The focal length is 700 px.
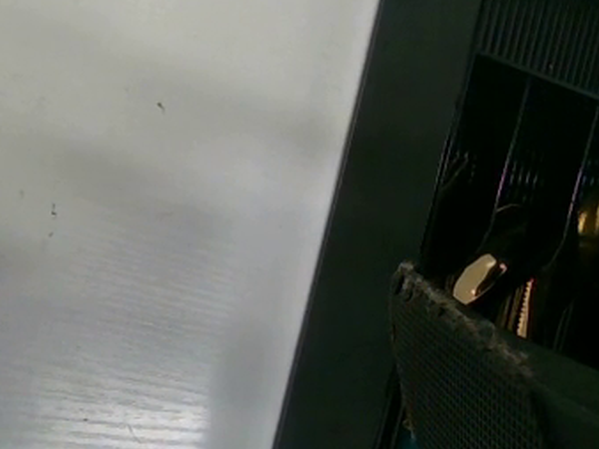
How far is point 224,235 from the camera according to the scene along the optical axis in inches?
9.74

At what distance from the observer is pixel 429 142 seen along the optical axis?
0.759ft

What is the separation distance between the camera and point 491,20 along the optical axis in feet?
0.953

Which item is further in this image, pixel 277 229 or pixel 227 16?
pixel 277 229

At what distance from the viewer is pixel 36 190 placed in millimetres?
207

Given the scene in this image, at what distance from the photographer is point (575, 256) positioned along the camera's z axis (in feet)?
1.072

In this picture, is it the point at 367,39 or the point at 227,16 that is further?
the point at 367,39

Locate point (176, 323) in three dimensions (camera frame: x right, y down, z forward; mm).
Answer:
(-44, 35, 244)

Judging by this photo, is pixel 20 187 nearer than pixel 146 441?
Yes

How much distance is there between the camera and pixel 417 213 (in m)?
0.232

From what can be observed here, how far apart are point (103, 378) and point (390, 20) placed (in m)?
0.163

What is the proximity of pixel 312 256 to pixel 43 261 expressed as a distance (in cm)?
10.3

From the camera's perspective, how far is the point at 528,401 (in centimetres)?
8.6

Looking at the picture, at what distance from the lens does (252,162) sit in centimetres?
24.8

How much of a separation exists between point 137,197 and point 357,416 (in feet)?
0.342

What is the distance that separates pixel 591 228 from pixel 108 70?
22.5 centimetres

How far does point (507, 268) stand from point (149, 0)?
0.597ft

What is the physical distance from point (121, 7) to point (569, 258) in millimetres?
225

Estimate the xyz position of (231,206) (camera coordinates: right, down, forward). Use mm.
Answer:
(-25, -6, 247)

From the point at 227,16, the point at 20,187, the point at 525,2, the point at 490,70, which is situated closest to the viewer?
the point at 20,187

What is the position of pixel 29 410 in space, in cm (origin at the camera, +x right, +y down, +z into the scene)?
(-8.8, 6.1, 21.9)

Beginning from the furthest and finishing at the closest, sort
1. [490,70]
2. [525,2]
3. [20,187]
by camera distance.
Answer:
[525,2] > [490,70] > [20,187]

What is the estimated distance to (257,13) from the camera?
23.8cm
